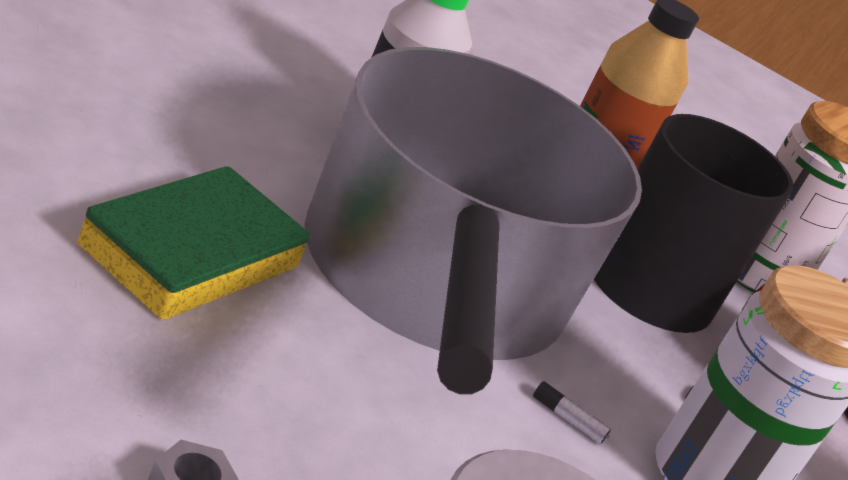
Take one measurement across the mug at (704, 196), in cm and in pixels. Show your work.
Real span ≈ 13.4 cm
Endpoints: (638, 317), (741, 132)
Span in pixels = √((741 - 638)² + (317 - 132)²) = 212 px
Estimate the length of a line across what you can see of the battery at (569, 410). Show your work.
Real span ≈ 4.6 cm
Endpoints: (537, 387), (607, 438)
Span in pixels = √((607 - 537)² + (438 - 387)²) = 87 px
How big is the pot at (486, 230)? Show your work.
Real span ≈ 16.0 cm
Endpoints: (334, 140), (586, 290)
Span in pixels = √((586 - 334)² + (290 - 140)²) = 293 px
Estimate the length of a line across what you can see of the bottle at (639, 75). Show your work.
Real span ≈ 5.5 cm
Endpoints: (605, 56), (680, 97)
Span in pixels = √((680 - 605)² + (97 - 56)²) = 85 px
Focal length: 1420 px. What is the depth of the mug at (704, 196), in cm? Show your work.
Depth = focal length × real span / span in pixels = 1420 × 13.4 / 212 = 89.8 cm
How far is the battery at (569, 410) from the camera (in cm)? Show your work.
Depth = focal length × real span / span in pixels = 1420 × 4.6 / 87 = 75.1 cm
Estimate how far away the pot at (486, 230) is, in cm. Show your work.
Depth = focal length × real span / span in pixels = 1420 × 16.0 / 293 = 77.5 cm
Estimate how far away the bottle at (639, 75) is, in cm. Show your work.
Depth = focal length × real span / span in pixels = 1420 × 5.5 / 85 = 91.9 cm
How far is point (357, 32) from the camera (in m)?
1.042
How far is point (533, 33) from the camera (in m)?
1.163
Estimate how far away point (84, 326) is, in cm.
67.5
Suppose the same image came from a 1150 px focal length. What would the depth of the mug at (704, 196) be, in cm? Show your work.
Depth = focal length × real span / span in pixels = 1150 × 13.4 / 212 = 72.7 cm
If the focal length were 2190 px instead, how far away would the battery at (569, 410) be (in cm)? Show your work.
Depth = focal length × real span / span in pixels = 2190 × 4.6 / 87 = 115.8 cm
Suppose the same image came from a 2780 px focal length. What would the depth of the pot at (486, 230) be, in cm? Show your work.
Depth = focal length × real span / span in pixels = 2780 × 16.0 / 293 = 151.8 cm
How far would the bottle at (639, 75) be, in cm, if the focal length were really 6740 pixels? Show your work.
Depth = focal length × real span / span in pixels = 6740 × 5.5 / 85 = 436.1 cm
